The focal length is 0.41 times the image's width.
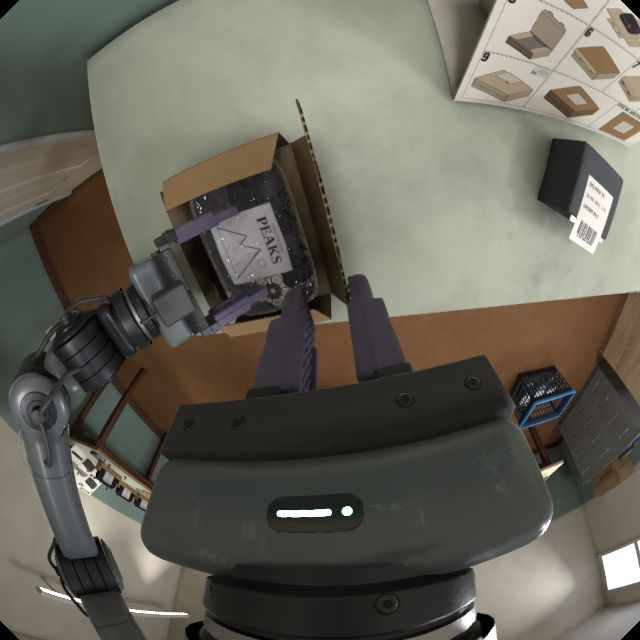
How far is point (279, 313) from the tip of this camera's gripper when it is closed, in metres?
0.250

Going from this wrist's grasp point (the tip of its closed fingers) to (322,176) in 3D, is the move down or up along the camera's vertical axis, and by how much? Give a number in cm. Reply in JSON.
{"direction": "up", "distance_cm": 17.1}

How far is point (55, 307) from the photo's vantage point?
1.290 m

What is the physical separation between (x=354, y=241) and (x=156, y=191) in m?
0.306

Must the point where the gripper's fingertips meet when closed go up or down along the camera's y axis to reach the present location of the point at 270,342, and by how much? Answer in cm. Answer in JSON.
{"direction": "down", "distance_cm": 2.0}

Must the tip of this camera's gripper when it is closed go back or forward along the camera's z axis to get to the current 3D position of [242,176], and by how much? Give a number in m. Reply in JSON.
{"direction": "forward", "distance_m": 0.077}

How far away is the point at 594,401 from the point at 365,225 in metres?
2.956

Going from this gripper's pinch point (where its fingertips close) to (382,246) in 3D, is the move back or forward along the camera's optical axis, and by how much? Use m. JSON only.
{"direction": "forward", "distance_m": 0.197}

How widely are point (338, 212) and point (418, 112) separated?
0.174 m

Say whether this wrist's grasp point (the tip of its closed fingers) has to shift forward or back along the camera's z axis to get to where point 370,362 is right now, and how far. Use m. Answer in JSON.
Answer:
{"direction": "back", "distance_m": 0.067}

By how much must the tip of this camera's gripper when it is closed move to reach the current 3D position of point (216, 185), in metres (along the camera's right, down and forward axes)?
(-0.113, -0.129, 0.083)

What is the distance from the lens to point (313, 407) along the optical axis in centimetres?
6.4

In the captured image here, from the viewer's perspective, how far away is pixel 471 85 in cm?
18.4

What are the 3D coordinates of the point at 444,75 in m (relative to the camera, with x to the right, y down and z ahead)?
(0.156, -0.307, 0.204)

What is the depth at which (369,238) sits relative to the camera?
34.4 centimetres

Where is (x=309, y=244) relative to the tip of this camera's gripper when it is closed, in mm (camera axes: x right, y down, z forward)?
(-20, -93, 200)

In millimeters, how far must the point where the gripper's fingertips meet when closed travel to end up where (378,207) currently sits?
226

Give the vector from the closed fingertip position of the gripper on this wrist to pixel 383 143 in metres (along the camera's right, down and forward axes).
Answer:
(0.073, -0.208, 0.117)

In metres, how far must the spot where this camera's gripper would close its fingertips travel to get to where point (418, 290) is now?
0.275

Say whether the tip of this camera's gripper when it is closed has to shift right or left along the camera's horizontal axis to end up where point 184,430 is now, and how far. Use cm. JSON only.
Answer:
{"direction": "left", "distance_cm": 4.6}
